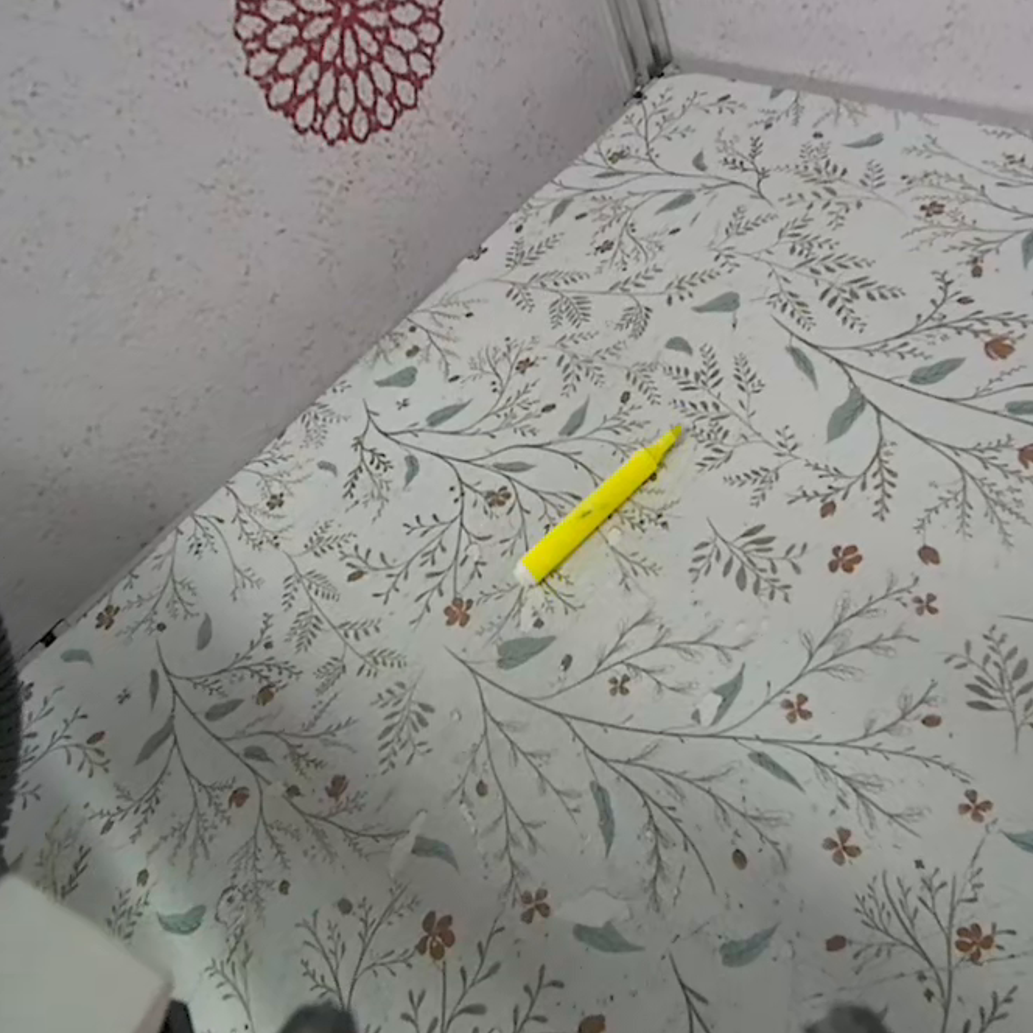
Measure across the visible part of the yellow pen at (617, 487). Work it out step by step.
True size ≈ 11.8 cm
Opposite edges: (526, 576), (679, 428)
Apparent size = √((679 − 526)² + (576 − 428)²) = 213 px
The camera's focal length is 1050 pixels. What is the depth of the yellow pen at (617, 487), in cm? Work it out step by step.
Distance = focal length × true size ÷ apparent size = 1050 × 11.8 ÷ 213 = 58.2 cm
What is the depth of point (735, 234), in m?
0.70
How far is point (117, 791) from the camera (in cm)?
56.4
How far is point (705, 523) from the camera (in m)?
0.55
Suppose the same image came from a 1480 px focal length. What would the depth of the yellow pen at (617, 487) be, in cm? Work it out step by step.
Distance = focal length × true size ÷ apparent size = 1480 × 11.8 ÷ 213 = 82.0 cm
